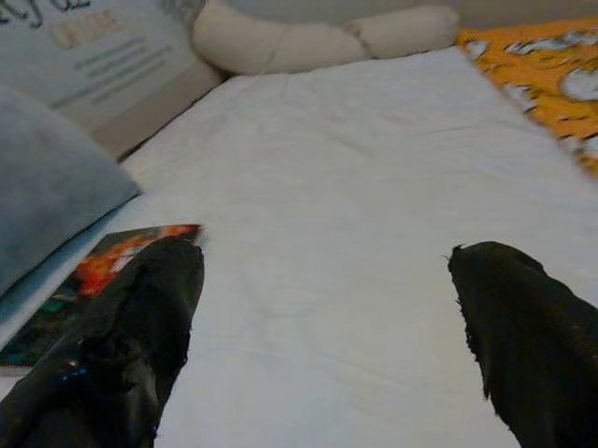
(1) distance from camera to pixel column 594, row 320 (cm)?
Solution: around 6.3 centimetres
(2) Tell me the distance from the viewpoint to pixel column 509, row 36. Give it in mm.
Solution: around 968 millimetres
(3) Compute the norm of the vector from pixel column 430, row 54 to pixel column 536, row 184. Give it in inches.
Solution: around 26.9 inches
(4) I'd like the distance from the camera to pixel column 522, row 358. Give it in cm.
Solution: around 7.1 centimetres
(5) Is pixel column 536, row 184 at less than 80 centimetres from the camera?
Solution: yes
